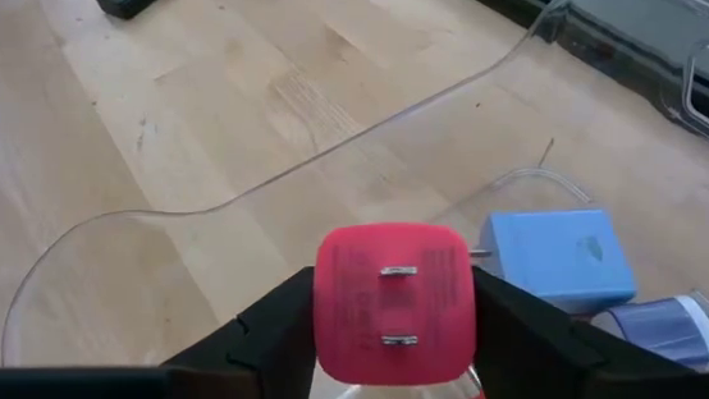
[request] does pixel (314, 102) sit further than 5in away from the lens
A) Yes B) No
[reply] A
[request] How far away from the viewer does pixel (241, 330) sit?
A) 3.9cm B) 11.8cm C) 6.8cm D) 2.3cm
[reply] C
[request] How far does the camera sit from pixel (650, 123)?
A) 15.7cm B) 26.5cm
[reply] B
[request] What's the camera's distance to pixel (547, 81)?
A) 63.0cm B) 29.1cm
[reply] B
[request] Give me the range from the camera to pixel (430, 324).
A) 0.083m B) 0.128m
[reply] A
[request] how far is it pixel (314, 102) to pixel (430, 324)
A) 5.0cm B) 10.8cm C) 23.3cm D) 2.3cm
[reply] C
